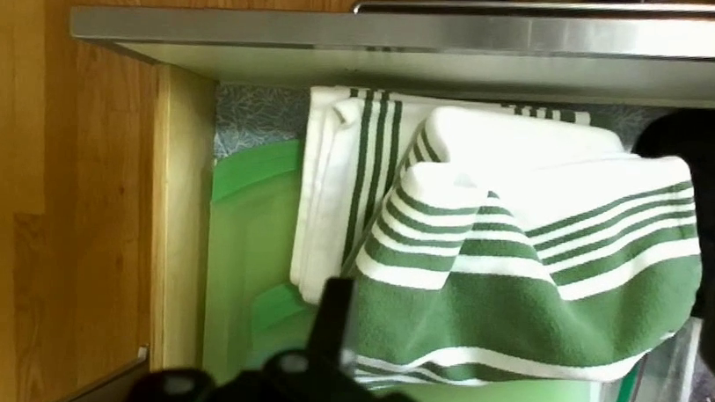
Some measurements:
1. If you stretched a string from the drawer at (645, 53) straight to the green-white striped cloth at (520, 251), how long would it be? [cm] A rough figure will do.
Around 15 centimeters.
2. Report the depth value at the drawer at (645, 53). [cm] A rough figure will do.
Approximately 36 centimeters.
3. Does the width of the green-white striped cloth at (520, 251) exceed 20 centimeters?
yes
